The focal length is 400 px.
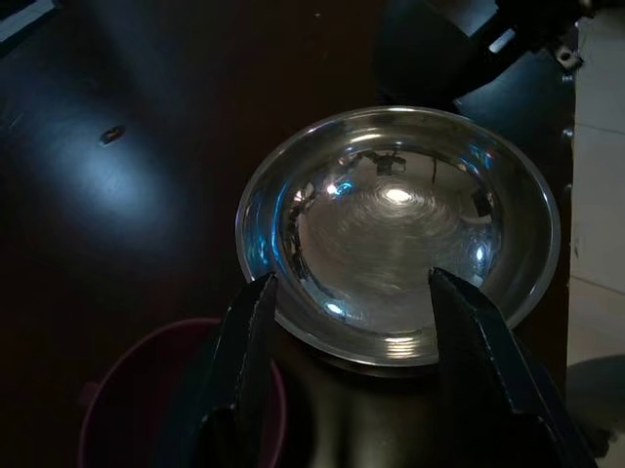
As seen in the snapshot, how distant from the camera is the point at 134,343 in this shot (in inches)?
9.69

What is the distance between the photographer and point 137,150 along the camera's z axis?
358 mm

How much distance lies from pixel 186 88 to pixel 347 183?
0.777 ft

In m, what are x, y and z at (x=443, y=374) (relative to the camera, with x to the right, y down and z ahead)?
(0.031, 0.034, 0.096)

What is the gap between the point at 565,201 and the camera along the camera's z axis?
0.267 metres

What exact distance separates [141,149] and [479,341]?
1.159 ft

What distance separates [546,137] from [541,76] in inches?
3.10

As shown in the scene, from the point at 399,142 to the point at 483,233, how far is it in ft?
0.266

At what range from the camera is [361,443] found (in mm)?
200

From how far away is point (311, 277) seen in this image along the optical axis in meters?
0.233

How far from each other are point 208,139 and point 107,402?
23.0cm

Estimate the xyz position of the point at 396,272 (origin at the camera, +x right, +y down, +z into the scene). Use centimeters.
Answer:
(4.8, 2.3, 23.1)

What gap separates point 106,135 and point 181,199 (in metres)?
0.130

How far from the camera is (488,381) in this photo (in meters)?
0.071

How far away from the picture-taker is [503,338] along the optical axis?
0.250 feet

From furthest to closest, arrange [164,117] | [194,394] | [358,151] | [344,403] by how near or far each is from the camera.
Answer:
[164,117] → [358,151] → [344,403] → [194,394]

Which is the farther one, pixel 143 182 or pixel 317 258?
pixel 143 182

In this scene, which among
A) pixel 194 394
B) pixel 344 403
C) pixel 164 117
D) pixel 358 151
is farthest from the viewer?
pixel 164 117

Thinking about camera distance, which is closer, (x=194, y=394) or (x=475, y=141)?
(x=194, y=394)

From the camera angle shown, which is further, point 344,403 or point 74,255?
point 74,255

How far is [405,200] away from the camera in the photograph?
25.7cm

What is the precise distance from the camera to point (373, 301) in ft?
0.724

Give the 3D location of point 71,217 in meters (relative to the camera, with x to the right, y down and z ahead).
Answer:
(-0.198, -0.013, 0.319)
